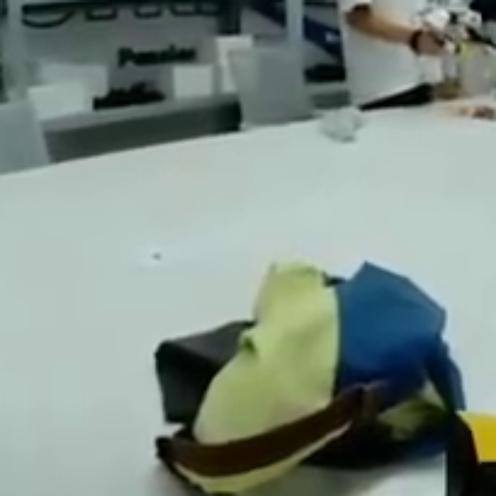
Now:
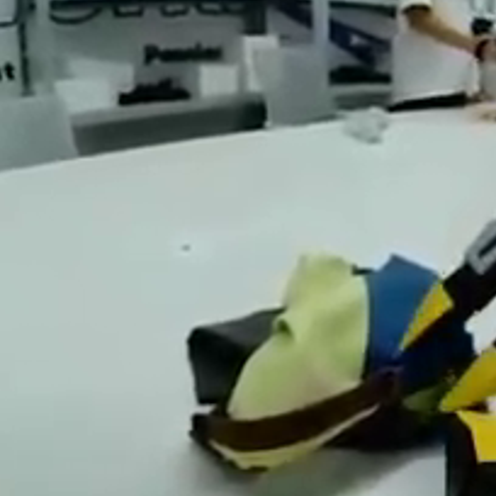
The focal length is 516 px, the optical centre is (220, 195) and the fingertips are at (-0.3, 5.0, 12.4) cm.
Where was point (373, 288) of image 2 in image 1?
[344, 298]
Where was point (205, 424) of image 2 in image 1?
[169, 447]
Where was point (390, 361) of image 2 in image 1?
[361, 376]
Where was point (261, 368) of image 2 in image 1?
[227, 386]
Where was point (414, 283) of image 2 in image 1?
[387, 292]
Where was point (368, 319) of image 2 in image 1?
[339, 332]
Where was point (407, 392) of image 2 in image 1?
[382, 407]
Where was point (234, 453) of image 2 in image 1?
[200, 477]
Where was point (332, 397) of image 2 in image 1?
[300, 418]
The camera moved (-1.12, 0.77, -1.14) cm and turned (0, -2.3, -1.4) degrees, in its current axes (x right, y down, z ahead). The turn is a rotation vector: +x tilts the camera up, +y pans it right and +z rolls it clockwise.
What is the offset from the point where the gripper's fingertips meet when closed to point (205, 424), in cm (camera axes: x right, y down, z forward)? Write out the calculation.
In image 1: (169, 447)
Lens distortion: too large to triangulate
Depth ~ 26.2 cm
Right of the camera ~ -0.8 cm
Down from the camera ~ 12.5 cm
Offset = (right, down, depth) - fingertips = (-0.8, 12.5, 26.2) - (-0.3, 5.0, 12.4) = (-0.5, 7.5, 13.8) cm
Between the fingers? no
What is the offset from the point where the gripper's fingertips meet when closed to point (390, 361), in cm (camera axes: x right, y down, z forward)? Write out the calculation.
In image 1: (361, 376)
Lens distortion: noticeable, but triangulation still works here
Without the rotation = (361, 376) rotated by (0, 2.3, 1.4) degrees = (379, 382)
Disparity in y = 382 - 361 = 21 px
Pixels from centre = 382 - 195 = 187 px
Depth = (focal length * move down - pixels from centre * move ahead) / disparity = (516 * 0.77 - 187 * (-1.14)) / 21 = (397.32 - (-213.18)) / 21 = 610.5 / 21 = 29.1 cm
Right of the camera ~ 10.3 cm
Down from the camera ~ 10.1 cm
Offset = (right, down, depth) - fingertips = (10.3, 10.1, 29.1) - (-0.3, 5.0, 12.4) = (10.6, 5.1, 16.7) cm
Between the fingers? no
